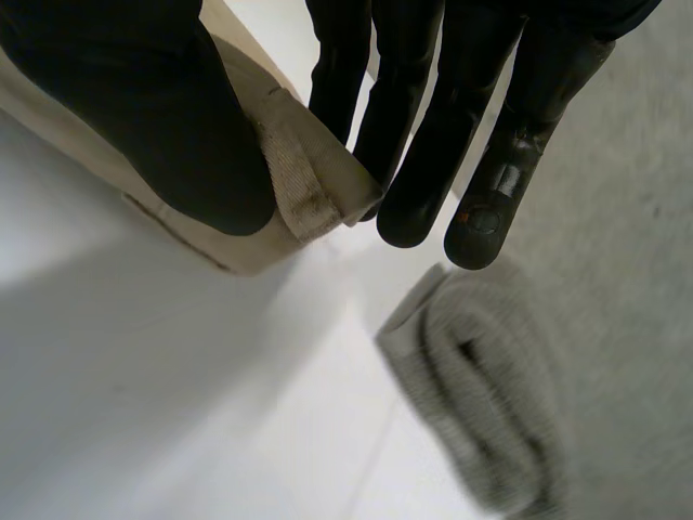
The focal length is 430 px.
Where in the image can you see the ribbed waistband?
(301,163)

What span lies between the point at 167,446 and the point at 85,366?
0.148 ft

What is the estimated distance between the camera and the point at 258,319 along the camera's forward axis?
238mm

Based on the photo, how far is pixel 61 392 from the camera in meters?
0.153

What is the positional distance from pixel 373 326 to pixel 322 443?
0.344ft

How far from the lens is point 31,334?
0.509 ft

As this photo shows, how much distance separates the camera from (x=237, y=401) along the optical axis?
0.203 meters

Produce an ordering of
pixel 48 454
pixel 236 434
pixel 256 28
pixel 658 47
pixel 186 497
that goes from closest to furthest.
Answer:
pixel 48 454 < pixel 186 497 < pixel 236 434 < pixel 256 28 < pixel 658 47

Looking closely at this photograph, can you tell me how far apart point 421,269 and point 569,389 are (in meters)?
0.471

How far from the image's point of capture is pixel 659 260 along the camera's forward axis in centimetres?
59.1

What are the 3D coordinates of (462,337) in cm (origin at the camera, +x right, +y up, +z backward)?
(8.1, -5.5, -28.9)

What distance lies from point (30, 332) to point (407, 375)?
221 millimetres

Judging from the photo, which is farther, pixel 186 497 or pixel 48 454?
pixel 186 497

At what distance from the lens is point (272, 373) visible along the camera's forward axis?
22.7 centimetres

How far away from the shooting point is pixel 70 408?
153 millimetres

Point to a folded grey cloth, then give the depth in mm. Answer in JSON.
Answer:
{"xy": [487, 379], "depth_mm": 283}

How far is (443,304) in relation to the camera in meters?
0.324

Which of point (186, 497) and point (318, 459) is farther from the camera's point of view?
point (318, 459)

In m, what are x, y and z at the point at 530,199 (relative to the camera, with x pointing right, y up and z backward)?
(0.277, 0.084, -0.628)
